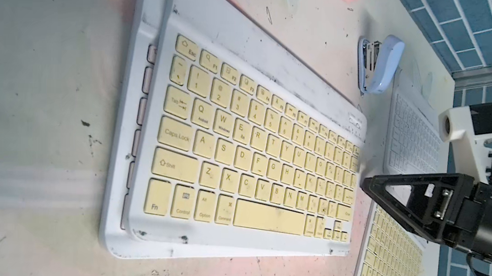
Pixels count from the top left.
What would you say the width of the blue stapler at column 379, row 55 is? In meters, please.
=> 0.043
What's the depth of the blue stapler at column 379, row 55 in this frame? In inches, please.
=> 13.5
